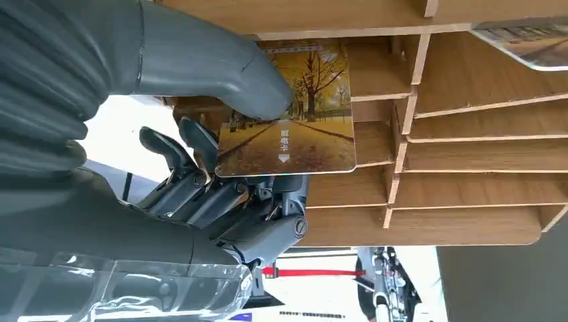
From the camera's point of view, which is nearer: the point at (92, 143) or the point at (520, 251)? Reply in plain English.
The point at (520, 251), I think.
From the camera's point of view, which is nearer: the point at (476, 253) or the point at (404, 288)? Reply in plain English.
The point at (476, 253), I think.
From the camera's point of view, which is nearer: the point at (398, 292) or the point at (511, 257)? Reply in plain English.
The point at (511, 257), I think.
